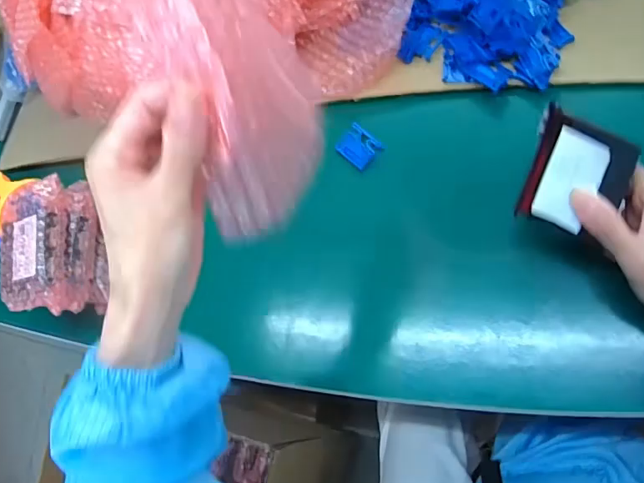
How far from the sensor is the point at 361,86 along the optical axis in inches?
17.56

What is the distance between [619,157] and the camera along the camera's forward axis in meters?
0.277

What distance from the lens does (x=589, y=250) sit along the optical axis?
1.186 ft

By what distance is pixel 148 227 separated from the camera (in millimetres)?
227

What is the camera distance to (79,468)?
26.9 centimetres

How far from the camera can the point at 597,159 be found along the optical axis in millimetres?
284

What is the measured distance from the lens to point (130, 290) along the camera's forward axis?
0.767ft

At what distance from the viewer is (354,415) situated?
42.69 inches

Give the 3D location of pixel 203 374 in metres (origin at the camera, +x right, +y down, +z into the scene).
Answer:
(-0.065, 0.076, 0.281)

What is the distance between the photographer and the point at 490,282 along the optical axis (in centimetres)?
39.2
